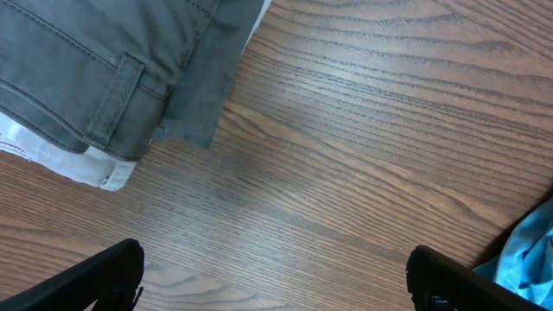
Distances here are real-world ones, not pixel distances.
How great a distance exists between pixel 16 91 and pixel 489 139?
0.318m

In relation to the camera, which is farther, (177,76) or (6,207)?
(6,207)

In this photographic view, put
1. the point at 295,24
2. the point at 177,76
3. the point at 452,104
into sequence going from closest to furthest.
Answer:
the point at 177,76, the point at 295,24, the point at 452,104

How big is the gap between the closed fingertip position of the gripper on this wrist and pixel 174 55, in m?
0.103

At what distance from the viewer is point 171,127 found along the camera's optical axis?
157 mm

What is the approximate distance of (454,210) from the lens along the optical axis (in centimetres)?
24.7

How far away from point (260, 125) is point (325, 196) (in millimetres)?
81

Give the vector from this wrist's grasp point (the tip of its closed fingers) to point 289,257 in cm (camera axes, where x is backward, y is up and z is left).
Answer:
(-15.9, -5.7, -1.2)

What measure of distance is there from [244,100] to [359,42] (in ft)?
0.310

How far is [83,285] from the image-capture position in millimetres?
67

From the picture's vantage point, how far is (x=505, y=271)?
0.812ft

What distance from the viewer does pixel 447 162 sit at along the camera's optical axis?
0.768 feet

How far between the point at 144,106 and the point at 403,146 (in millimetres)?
192

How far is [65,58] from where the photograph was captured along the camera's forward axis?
0.131 metres

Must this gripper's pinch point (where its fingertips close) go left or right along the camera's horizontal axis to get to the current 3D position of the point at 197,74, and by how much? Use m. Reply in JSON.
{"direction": "left", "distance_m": 0.041}

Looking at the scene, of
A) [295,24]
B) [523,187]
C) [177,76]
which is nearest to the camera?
[177,76]

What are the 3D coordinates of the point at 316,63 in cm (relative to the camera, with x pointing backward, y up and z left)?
(-20.7, 6.9, -2.9)

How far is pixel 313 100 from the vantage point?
0.705 feet

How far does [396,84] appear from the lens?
0.701ft

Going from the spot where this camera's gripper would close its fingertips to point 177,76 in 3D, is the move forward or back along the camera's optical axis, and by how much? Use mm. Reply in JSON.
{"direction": "forward", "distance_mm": 45}

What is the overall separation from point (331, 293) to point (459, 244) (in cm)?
12.7

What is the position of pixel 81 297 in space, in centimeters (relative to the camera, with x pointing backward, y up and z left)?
(-6.7, -3.4, 4.7)

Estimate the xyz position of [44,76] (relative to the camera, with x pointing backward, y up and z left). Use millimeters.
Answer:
(-134, 39, 113)

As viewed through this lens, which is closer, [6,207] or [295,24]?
[295,24]

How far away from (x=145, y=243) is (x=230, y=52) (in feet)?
0.608

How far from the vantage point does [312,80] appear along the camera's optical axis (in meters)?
0.211
